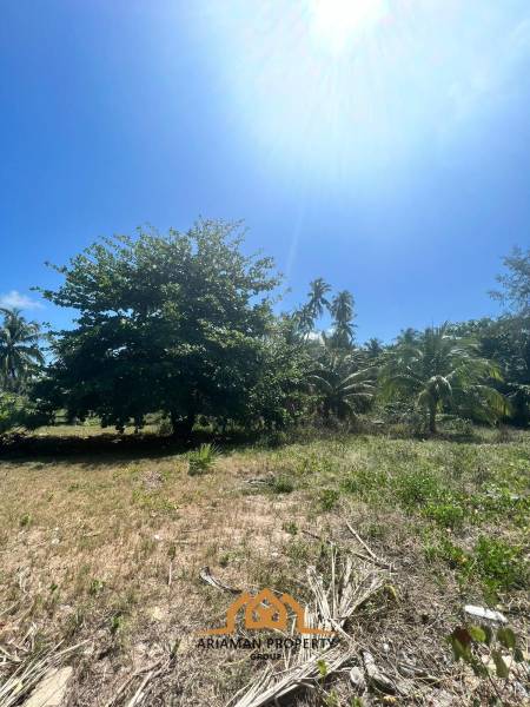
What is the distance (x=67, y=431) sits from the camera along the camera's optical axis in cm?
1652

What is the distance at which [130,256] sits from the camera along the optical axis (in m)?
12.6

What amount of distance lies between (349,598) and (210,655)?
122 centimetres

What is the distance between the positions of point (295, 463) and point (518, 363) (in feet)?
80.7

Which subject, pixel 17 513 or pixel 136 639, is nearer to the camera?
pixel 136 639

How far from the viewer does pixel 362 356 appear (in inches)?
886

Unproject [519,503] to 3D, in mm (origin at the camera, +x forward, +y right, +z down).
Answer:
(4770, 3837, 2260)

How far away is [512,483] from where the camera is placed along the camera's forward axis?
5938 millimetres

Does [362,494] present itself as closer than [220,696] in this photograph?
No

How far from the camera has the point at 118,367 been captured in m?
10.9

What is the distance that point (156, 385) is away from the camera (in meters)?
11.1

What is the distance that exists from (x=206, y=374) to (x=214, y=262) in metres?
4.84

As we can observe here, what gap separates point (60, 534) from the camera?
4.23m

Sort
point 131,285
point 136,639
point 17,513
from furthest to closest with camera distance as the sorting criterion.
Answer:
point 131,285, point 17,513, point 136,639

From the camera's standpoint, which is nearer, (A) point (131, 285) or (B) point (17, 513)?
(B) point (17, 513)

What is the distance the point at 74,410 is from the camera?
37.0 feet

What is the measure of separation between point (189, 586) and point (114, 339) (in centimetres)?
1018

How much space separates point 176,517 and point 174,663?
265 centimetres

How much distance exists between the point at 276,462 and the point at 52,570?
5.43 meters

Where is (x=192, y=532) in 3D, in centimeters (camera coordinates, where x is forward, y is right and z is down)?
(429, -98, 241)

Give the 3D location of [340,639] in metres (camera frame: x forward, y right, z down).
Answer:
(2.36, 0.57, 2.13)

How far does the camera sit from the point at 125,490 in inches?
241

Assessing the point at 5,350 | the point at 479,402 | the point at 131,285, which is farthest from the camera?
the point at 5,350
